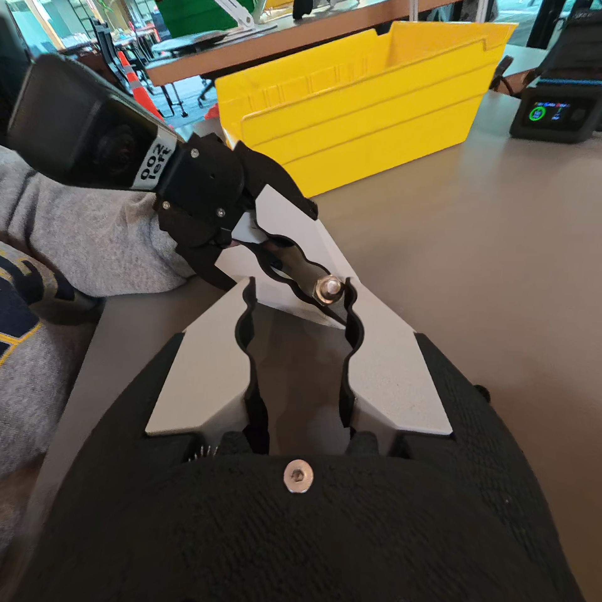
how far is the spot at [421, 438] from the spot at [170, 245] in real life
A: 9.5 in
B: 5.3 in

A

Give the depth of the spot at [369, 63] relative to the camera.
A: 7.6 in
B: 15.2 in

B

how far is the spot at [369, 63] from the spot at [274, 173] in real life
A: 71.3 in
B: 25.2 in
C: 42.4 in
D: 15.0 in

D

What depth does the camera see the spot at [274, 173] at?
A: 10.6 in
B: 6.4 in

B

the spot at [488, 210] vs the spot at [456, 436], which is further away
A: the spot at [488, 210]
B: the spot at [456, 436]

A

